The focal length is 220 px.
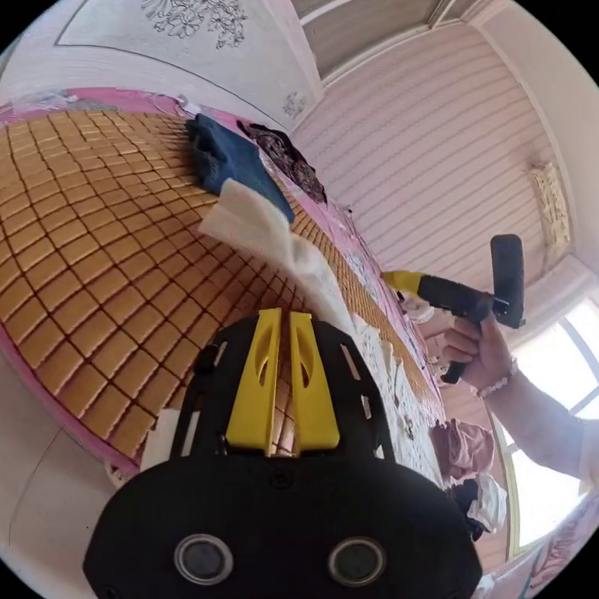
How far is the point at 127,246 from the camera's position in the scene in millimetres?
181

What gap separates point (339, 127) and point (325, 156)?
0.969 feet

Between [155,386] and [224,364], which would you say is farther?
[155,386]

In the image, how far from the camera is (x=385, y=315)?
3.277 ft

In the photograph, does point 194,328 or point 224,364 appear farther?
point 194,328

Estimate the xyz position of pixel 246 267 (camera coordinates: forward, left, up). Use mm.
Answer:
(329, 83, 51)

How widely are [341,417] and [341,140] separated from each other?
2075mm

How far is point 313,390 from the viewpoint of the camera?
0.07m

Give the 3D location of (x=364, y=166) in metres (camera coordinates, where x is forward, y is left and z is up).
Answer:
(1.647, -0.580, 1.160)

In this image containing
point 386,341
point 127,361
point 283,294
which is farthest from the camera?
point 386,341

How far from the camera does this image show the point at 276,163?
34.79 inches

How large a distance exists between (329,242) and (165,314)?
2.398ft

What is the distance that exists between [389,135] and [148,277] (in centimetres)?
208.2

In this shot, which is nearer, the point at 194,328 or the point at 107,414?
the point at 107,414

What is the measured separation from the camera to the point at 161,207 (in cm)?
24.3

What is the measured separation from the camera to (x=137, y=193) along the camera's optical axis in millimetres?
217

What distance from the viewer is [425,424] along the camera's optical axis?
76.3 centimetres

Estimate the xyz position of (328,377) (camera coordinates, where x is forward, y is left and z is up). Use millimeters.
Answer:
(81, -12, -30)

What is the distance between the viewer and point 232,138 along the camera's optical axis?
474mm

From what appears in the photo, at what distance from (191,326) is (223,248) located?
5.71 inches

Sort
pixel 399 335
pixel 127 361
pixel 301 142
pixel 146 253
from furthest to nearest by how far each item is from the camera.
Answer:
1. pixel 301 142
2. pixel 399 335
3. pixel 146 253
4. pixel 127 361

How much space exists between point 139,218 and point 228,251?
0.14 m

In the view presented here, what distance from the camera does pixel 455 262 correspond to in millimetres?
1897
